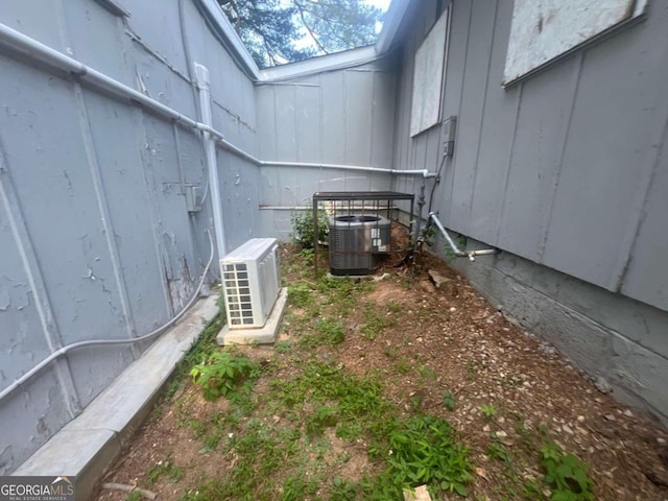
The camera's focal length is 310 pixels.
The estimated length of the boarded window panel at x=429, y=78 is 4.6 ft.
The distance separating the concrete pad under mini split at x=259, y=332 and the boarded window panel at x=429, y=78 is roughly 10.4 ft.
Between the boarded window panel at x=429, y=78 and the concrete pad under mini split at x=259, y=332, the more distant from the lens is the boarded window panel.
